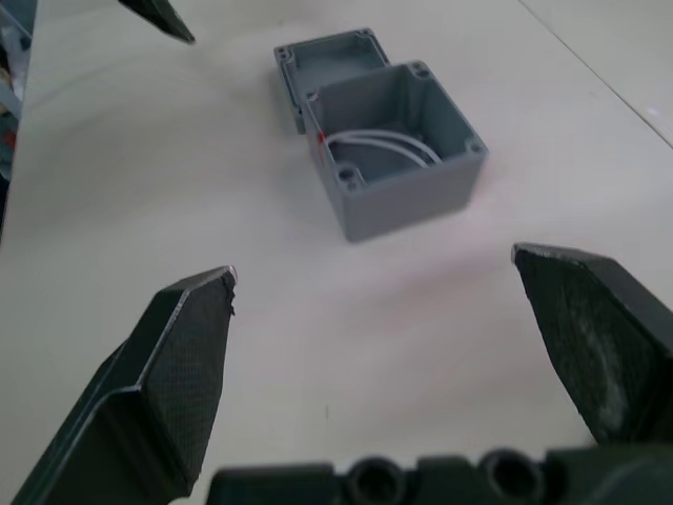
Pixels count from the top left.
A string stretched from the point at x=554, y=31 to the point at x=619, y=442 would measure 31.4 cm.
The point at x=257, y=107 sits 26.1 cm from the camera.
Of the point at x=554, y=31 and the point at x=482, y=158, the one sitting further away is the point at x=554, y=31.
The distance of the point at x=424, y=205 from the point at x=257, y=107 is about 13.0 cm.
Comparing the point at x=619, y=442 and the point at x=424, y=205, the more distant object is the point at x=424, y=205.
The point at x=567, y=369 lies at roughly 8.0 cm from the camera.
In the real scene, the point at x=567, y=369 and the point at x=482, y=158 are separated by 13.0 cm, point to point.
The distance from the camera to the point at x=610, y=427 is 6.8 cm.
